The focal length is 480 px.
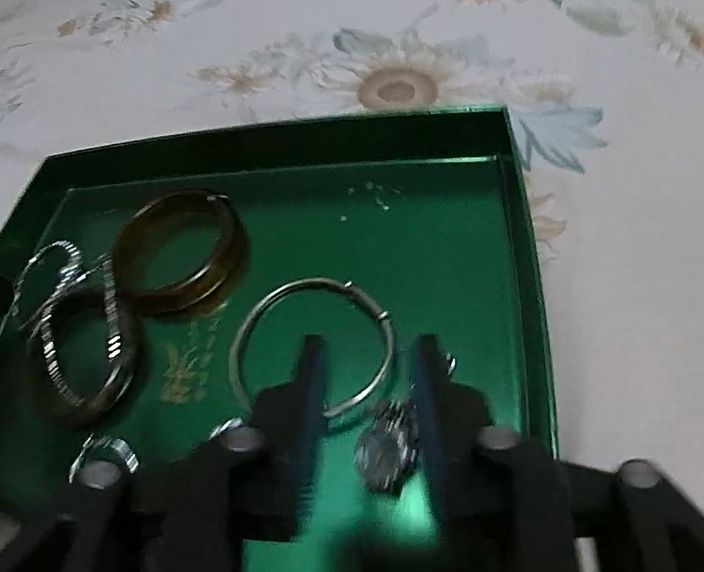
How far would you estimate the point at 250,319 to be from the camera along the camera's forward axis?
0.205 meters

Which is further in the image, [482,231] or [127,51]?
[127,51]

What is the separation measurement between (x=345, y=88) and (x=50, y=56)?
44.8cm

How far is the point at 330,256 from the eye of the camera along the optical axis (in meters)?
0.218

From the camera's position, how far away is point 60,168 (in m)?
0.272

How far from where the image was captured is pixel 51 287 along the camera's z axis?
24.2cm

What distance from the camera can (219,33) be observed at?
38.1cm

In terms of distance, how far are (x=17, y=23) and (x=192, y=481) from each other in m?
1.002

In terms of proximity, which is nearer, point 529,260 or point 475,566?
point 475,566

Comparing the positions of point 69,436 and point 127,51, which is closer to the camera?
point 69,436

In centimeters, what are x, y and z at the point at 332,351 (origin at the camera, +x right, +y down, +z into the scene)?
(-0.8, 2.7, 19.3)

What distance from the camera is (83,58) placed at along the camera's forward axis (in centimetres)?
42.2

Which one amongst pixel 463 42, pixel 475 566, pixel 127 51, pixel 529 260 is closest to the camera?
pixel 475 566

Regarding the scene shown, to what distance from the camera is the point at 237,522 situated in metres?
0.068

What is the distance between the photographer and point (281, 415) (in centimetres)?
9.3

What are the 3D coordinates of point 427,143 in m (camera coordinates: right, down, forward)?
(0.039, -0.072, 0.231)

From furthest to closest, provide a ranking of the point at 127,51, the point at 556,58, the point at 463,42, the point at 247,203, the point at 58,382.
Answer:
the point at 127,51 → the point at 463,42 → the point at 556,58 → the point at 247,203 → the point at 58,382

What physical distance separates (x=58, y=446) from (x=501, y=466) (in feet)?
0.671

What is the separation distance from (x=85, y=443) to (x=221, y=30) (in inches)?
14.57

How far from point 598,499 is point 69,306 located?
0.245 metres

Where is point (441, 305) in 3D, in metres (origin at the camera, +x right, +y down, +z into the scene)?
(0.037, 0.008, 0.195)

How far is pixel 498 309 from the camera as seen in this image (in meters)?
0.188

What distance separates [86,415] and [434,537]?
6.03 inches
